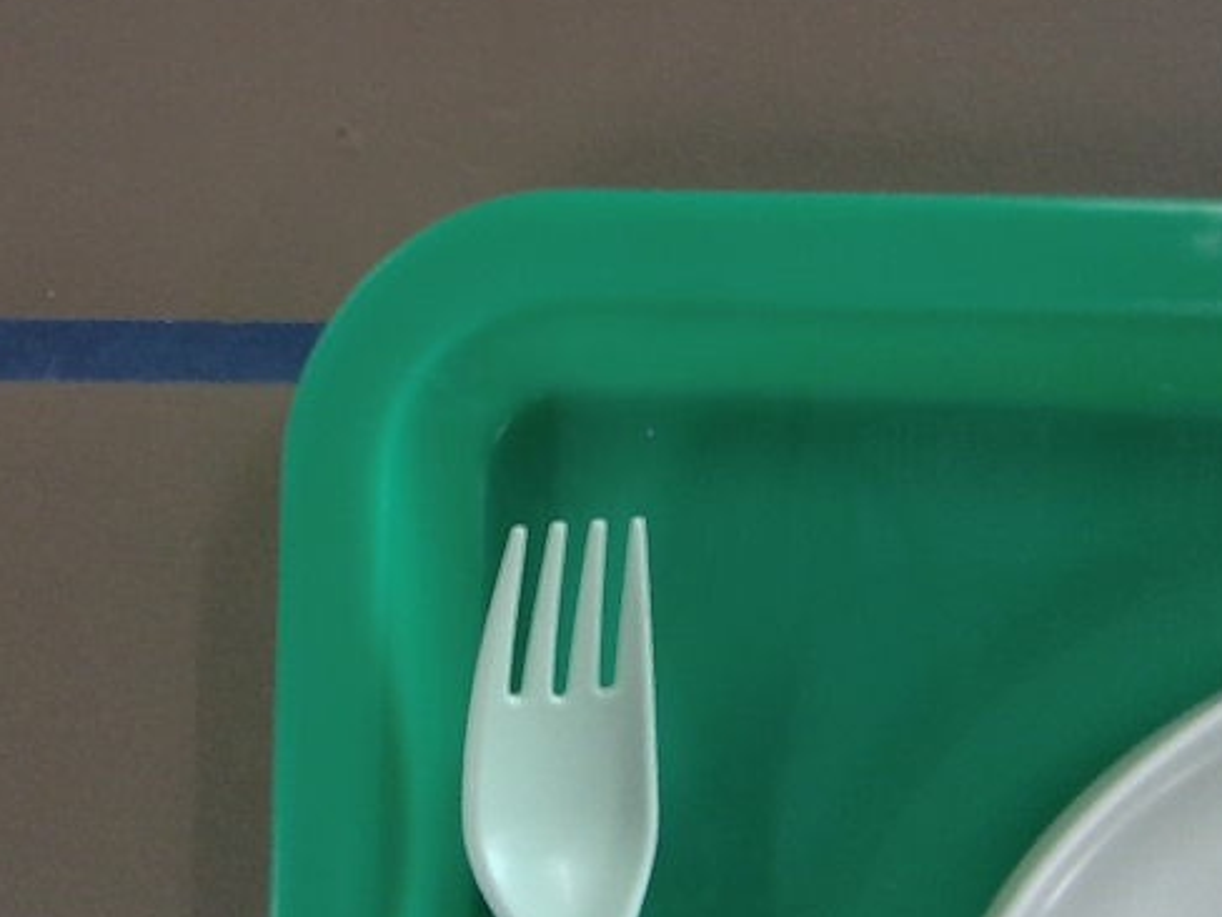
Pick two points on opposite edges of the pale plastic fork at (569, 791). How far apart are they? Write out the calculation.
True size ~ 2.4 cm
Edges: (464, 791), (654, 791)
Apparent size = 654 - 464 = 190 px
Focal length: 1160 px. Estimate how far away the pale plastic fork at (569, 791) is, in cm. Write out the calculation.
Distance from the camera = focal length * true size / apparent size = 1160 * 2.4 / 190 = 14.7 cm
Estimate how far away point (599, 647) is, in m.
0.158
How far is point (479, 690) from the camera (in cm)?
15.3
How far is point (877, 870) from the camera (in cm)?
17.6
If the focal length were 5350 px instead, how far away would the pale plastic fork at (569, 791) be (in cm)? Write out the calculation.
Distance from the camera = focal length * true size / apparent size = 5350 * 2.4 / 190 = 67.6 cm
